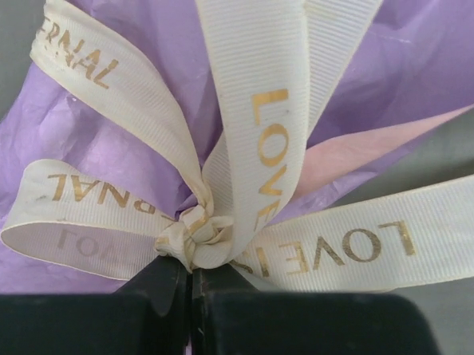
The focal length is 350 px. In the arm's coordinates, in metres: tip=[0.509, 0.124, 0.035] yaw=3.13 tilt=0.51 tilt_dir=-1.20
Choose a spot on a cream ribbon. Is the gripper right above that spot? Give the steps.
Cream ribbon: at (444, 231)
Spot straight below the gripper: (197, 220)
Offset right in the image ≈ 0.094 m
Offset up in the image ≈ 0.016 m (as if seen from straight overhead; perspective puts the point's pixel below the landing spot)
Image right, in the arm's axes = (cos(yaw), sin(yaw)) = (cos(3.13), sin(3.13)) = (-1.000, 0.012)
Image up, in the arm's axes = (-sin(yaw), cos(yaw)) = (-0.012, -1.000)
Move = offset right × image right + offset up × image up = 0.094 × (-1.000, 0.012) + 0.016 × (-0.012, -1.000) = (-0.094, -0.015) m
Goal = tip + move = (0.509, 0.124) + (-0.094, -0.015) = (0.415, 0.109) m
Length of the move = √((-0.094)² + (-0.015)²) = 0.095 m
Lined up (within 0.02 m)? 0.095 ≥ 0.02, so no
